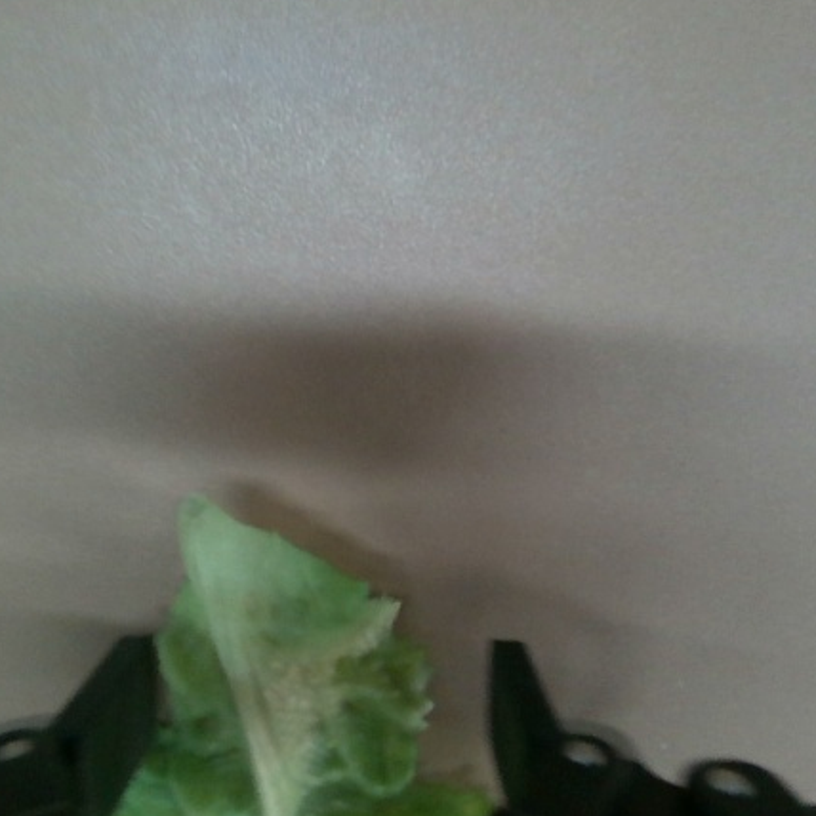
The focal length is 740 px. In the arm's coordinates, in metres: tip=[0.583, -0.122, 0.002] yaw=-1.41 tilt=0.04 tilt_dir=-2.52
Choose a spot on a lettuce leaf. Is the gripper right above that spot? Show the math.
Lettuce leaf: at (286, 704)
Spot straight below the gripper: (327, 670)
Error right in the picture ≈ -0.008 m
Error up in the picture ≈ -0.001 m
Picture right, in the arm's axes = (cos(yaw), sin(yaw)) = (cos(-1.41), sin(-1.41)) = (0.160, -0.987)
Picture up, in the arm's axes = (-sin(yaw), cos(yaw)) = (0.987, 0.160)
Move = error right × picture right + error up × picture up = -0.008 × (0.160, -0.987) + (-0.001) × (0.987, 0.160) = (-0.002, 0.008) m
Target = tip + move = (0.583, -0.122) + (-0.002, 0.008) = (0.581, -0.114) m
Length of the move = √((-0.002)² + 0.008²) = 0.008 m
Lined up (within 0.02 m)? 0.008 < 0.02, so yes
